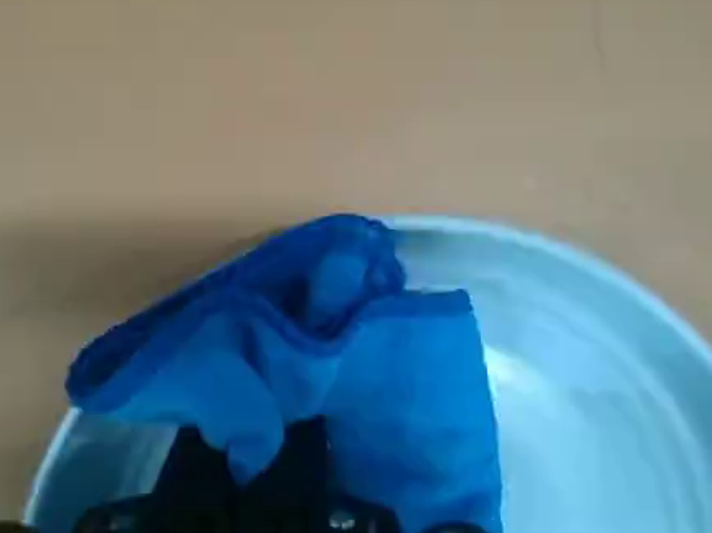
Operator: How far back from the lens is the spot at pixel x=674, y=462? [mm]
Robot: The spot at pixel x=674, y=462 sits about 178 mm away.
Operator: Which one is more distant from the lens: the spot at pixel x=319, y=342 or the spot at pixel x=407, y=175?
Robot: The spot at pixel x=407, y=175 sits farther back.
Operator: Where along the depth axis is the spot at pixel x=27, y=160, counting from the camera? [mm]
Robot: It's roughly 171 mm from the lens.
Operator: Checking: how far is the spot at pixel x=27, y=160 from the spot at pixel x=180, y=18? [mm]
Robot: Estimated: 59 mm.
Operator: Taking the spot at pixel x=129, y=522 as the reference, how far behind it is the spot at pixel x=4, y=75 in depth? [mm]
Robot: 72 mm farther.
